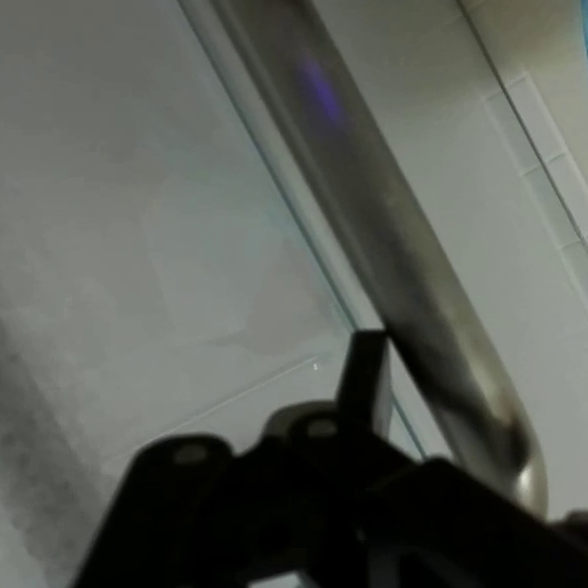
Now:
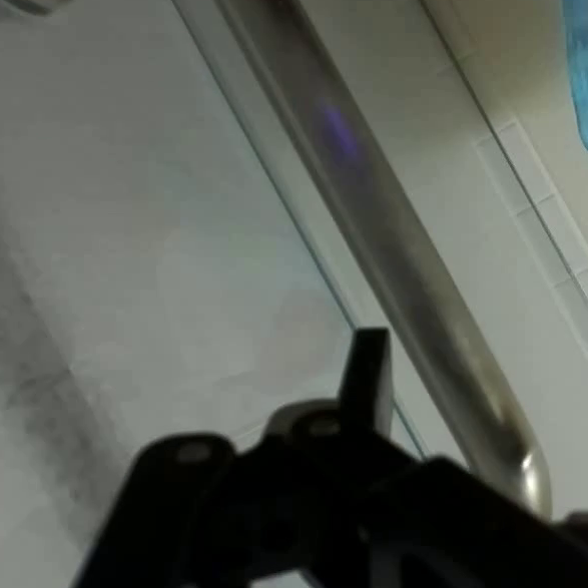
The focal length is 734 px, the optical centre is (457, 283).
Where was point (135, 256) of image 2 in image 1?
[87, 210]
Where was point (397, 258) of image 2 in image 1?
[371, 216]
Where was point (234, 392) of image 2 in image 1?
[200, 363]
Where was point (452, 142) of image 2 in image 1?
[459, 97]
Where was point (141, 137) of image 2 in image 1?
[95, 74]
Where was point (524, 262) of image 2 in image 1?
[532, 224]
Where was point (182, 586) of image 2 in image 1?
on the gripper
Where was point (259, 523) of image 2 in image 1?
on the gripper
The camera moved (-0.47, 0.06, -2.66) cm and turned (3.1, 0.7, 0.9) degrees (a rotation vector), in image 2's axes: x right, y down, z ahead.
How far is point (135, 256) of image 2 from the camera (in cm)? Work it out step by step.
Same point in image 1: (87, 210)
Lens distortion: small
With the camera's turn undone = (87, 210) rotated by (-3.1, -0.7, -0.9) degrees = (76, 255)
Parallax in x = 76 - 135 = -59 px
Pixels from centre = 76 - 457 = -381 px
Depth = (focal length · move right - pixels from centre · move ahead) / parallax = (734 · (-0.47) - (-381) · (-2.66)) / (-59) = (-344.98 - 1013.46) / (-59) = -1358.44 / (-59) = 23.0 cm
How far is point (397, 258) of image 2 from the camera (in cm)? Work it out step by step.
Same point in image 1: (371, 216)
Lens distortion: small
With the camera's turn undone = (371, 216) rotated by (-3.1, -0.7, -0.9) degrees = (361, 257)
Parallax in x = 361 - 397 = -36 px
Pixels from centre = 361 - 457 = -96 px
Depth = (focal length · move right - pixels from centre · move ahead) / parallax = (734 · (-0.47) - (-96) · (-2.66)) / (-36) = (-344.98 - 255.36) / (-36) = -600.34 / (-36) = 16.7 cm
